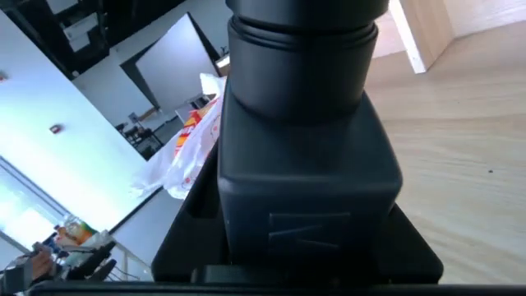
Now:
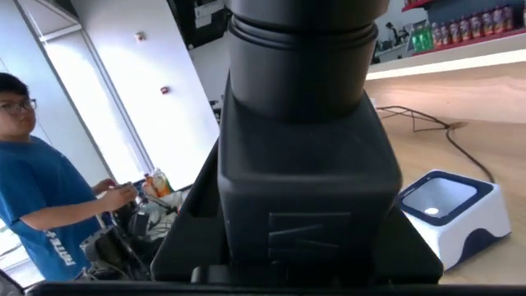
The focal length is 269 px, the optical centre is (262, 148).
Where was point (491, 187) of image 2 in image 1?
hidden
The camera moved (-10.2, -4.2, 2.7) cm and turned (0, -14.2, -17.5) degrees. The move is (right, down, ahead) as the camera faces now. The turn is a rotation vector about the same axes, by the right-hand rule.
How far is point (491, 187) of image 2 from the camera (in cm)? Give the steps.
Match in image 1: hidden, so can't triangulate
Estimated depth ≈ 28.9 cm
